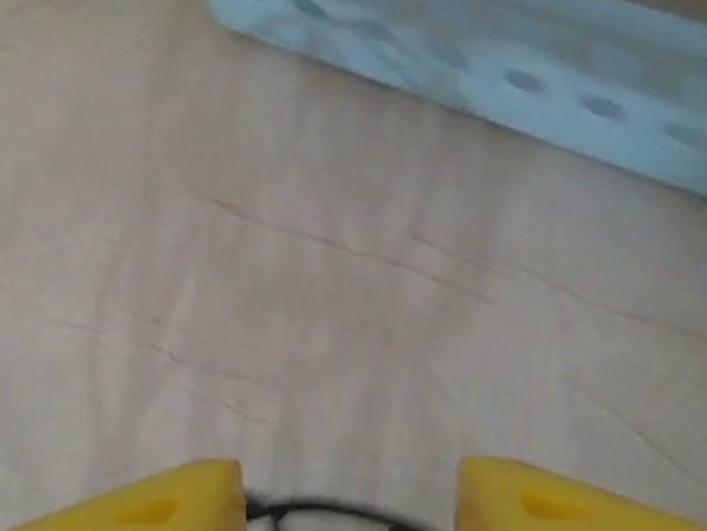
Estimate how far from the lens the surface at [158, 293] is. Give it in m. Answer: About 0.186 m.
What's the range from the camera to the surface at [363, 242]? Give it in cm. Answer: About 18.6 cm.
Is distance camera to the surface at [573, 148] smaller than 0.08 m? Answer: No.
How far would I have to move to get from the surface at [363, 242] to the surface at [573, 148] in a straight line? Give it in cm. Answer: About 4.5 cm.
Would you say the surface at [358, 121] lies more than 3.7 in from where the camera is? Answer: Yes.
